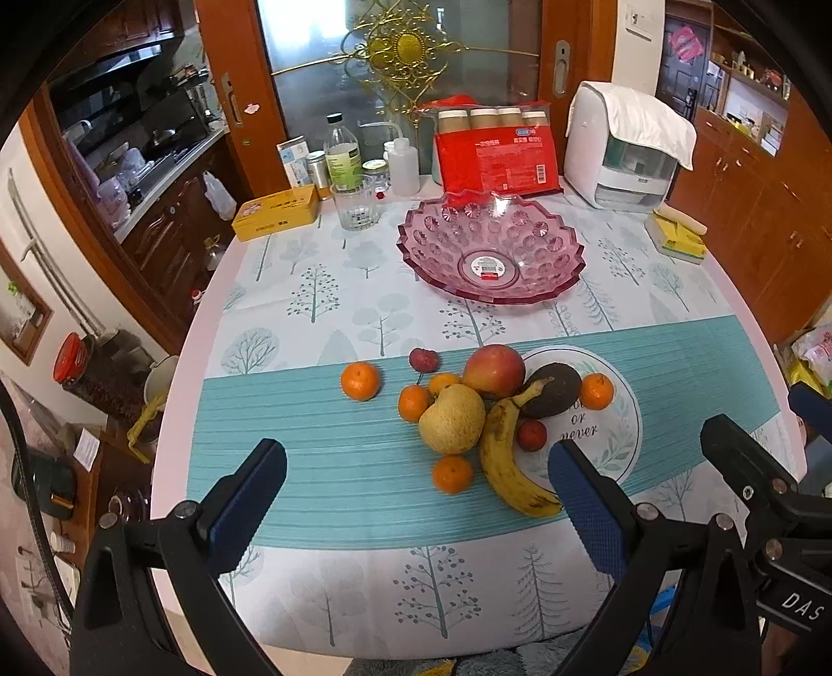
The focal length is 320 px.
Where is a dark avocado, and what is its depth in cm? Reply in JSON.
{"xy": [551, 390], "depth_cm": 31.4}
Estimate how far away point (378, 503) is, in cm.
30.9
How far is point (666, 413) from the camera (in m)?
0.33
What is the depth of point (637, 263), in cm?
49.0
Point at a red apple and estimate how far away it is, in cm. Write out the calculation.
Location: (494, 371)
Edges: (466, 363), (524, 377)
Apparent span = √((524 - 466)² + (377 - 363)²) = 60 px
Real span ≈ 6.5 cm
Distance from the camera = focal length · real span / apparent span = 320 · 6.5 / 60 = 34.7 cm
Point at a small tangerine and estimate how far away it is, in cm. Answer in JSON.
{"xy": [453, 473], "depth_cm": 29.1}
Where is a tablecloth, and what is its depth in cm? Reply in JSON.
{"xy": [312, 468], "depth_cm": 33.3}
